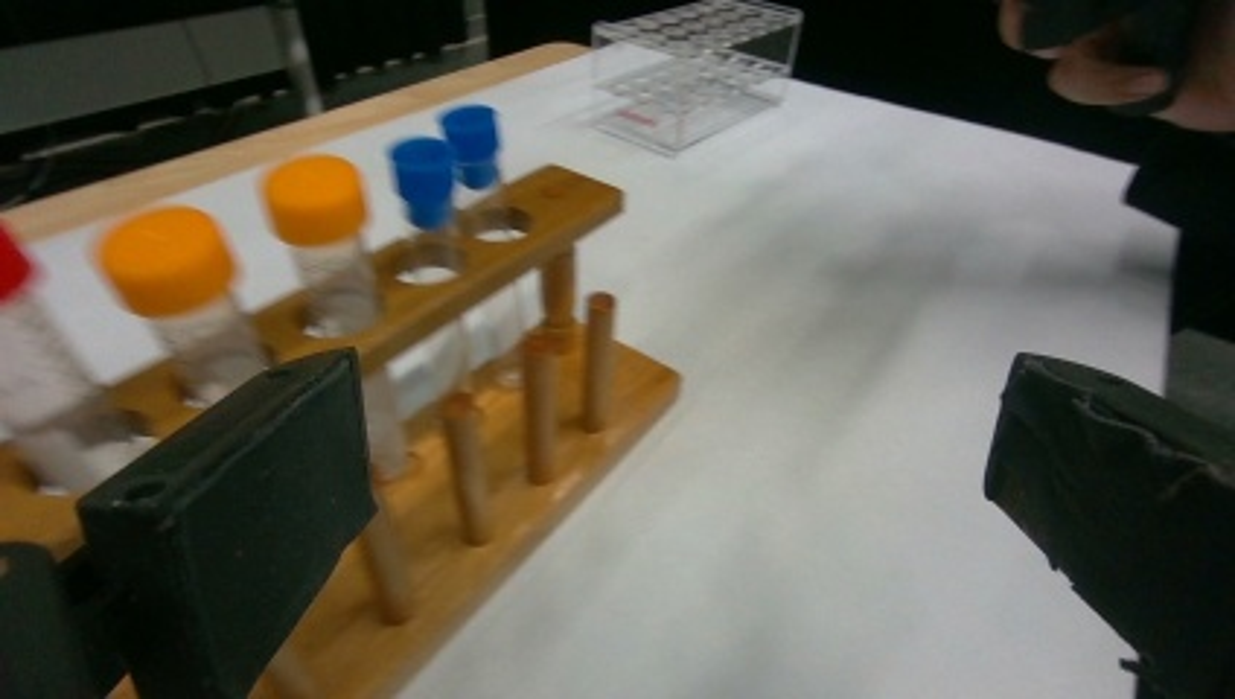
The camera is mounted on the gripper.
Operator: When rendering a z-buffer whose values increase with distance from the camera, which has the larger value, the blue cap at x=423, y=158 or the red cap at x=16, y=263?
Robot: the blue cap
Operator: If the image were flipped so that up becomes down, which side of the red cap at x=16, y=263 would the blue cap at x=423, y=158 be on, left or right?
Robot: right
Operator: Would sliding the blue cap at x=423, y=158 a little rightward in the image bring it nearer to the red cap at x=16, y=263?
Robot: no
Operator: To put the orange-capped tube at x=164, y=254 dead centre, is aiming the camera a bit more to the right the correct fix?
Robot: no
